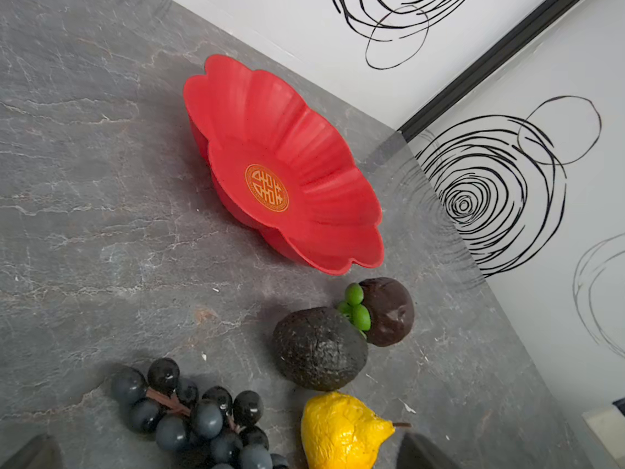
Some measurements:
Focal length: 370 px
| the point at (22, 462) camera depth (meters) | 0.067 |
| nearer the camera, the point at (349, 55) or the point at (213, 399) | point at (213, 399) |
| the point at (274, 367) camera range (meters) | 0.284 |
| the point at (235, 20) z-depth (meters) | 0.588 |
